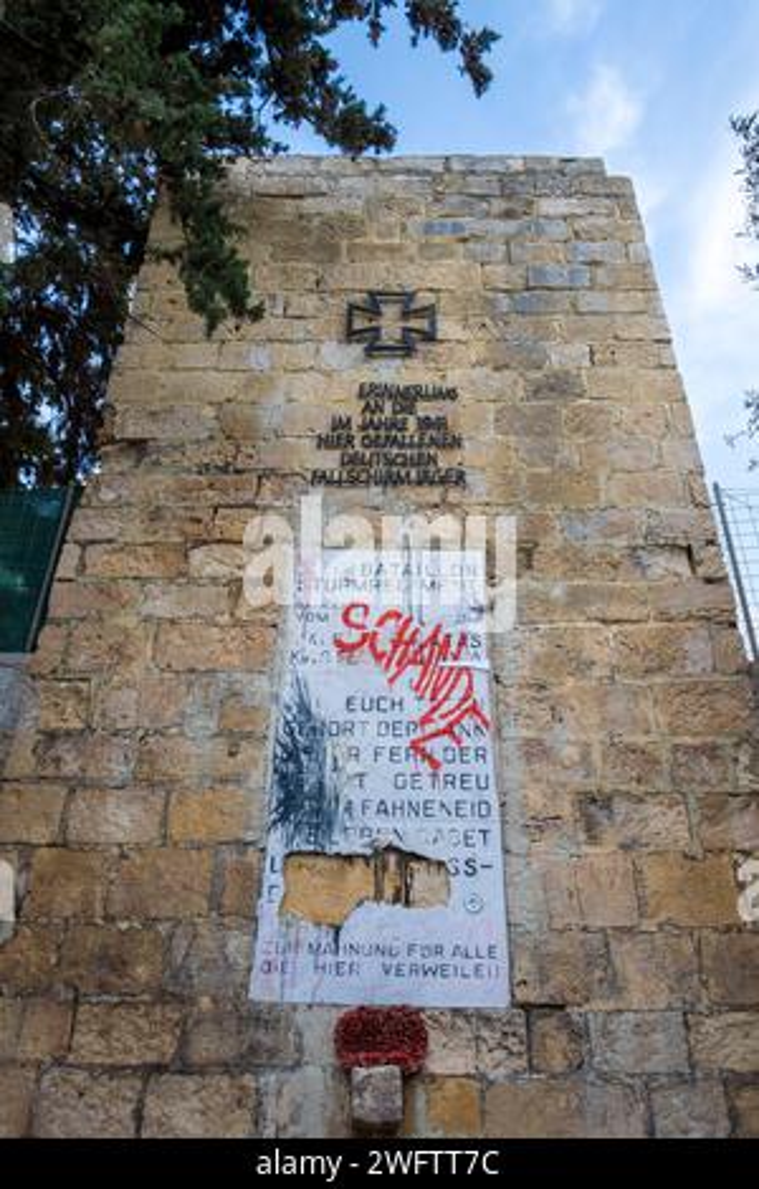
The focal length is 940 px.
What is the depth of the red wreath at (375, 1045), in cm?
270.5
